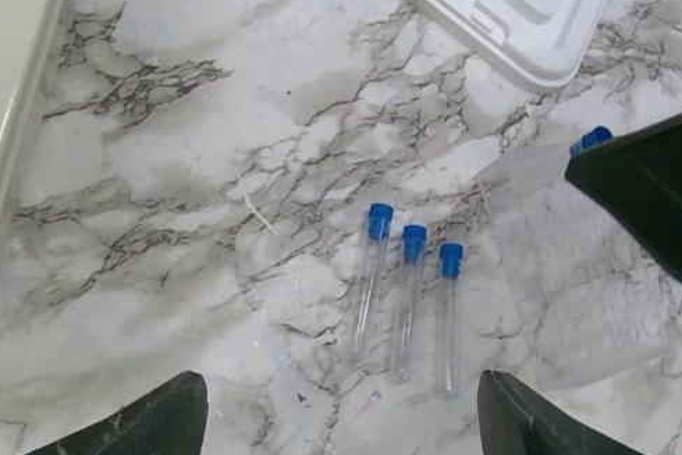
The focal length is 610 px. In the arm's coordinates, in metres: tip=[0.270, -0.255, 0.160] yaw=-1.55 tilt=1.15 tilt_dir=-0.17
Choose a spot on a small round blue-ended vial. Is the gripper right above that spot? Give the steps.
Small round blue-ended vial: at (411, 233)
Going straight down, the gripper lands at: (235, 418)
Offset right in the picture ≈ 0.085 m
Offset up in the picture ≈ 0.098 m
Picture right, in the arm's axes = (cos(yaw), sin(yaw)) = (cos(-1.55), sin(-1.55)) = (0.021, -1.000)
Picture up, in the arm's axes = (-sin(yaw), cos(yaw)) = (1.000, 0.021)
Move = offset right * picture right + offset up * picture up = 0.085 * (0.021, -1.000) + 0.098 * (1.000, 0.021) = (0.100, -0.083) m
New position = tip + move = (0.270, -0.255) + (0.100, -0.083) = (0.370, -0.338) m
Length of the move = sqrt(0.100^2 + (-0.083)^2) = 0.130 m
Lined up (within 0.02 m)? 0.130 >= 0.02, so no
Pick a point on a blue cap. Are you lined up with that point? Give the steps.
Blue cap: at (453, 249)
Going straight down, the gripper lands at: (235, 418)
Offset right in the picture ≈ 0.110 m
Offset up in the picture ≈ 0.092 m
Picture right, in the arm's axes = (cos(yaw), sin(yaw)) = (cos(-1.55), sin(-1.55)) = (0.021, -1.000)
Picture up, in the arm's axes = (-sin(yaw), cos(yaw)) = (1.000, 0.021)
Move = offset right * picture right + offset up * picture up = 0.110 * (0.021, -1.000) + 0.092 * (1.000, 0.021) = (0.094, -0.108) m
New position = tip + move = (0.270, -0.255) + (0.094, -0.108) = (0.364, -0.363) m
Length of the move = sqrt(0.094^2 + (-0.108)^2) = 0.143 m
Lined up (within 0.02 m)? 0.143 >= 0.02, so no
